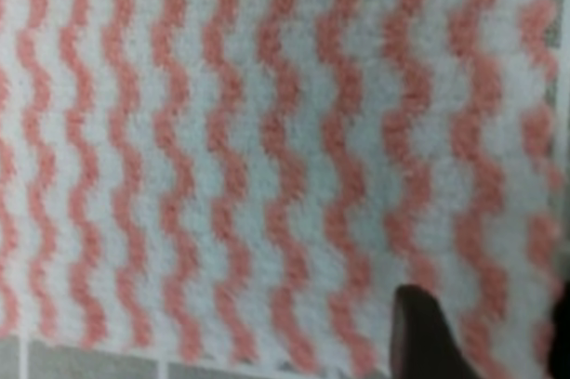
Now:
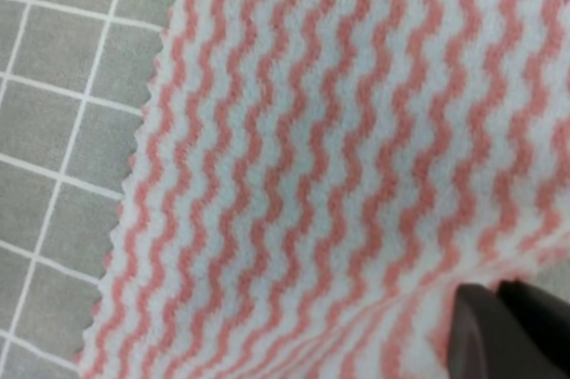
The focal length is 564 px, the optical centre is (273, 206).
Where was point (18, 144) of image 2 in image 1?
out of view
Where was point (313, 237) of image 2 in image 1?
[97, 28]
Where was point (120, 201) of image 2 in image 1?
out of view
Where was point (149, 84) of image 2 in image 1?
out of view
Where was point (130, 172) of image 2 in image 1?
out of view
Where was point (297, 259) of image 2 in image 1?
[85, 69]
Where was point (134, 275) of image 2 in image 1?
out of view
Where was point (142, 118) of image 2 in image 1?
out of view
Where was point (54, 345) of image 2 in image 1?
out of view
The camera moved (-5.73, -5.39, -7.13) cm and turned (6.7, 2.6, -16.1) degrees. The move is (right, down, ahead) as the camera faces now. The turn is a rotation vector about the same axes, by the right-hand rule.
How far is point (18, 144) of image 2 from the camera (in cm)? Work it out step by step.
In image 1: out of view, so can't triangulate
Estimated depth ~ 26.8 cm
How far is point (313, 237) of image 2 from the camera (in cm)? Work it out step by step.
In image 1: (97, 28)
Lens distortion: small
With the camera's turn undone = (97, 28) rotated by (-6.7, -2.6, 16.1) degrees = (122, 52)
Parallax in x = 122 - 313 = -191 px
Pixels from centre = 122 - 273 = -151 px
Depth = (focal length * move right - pixels from centre * move ahead) / parallax = (564 * (-5.73) - (-151) * (-7.13)) / (-191) = (-3231.72 - 1076.63) / (-191) = -4308.35 / (-191) = 22.6 cm
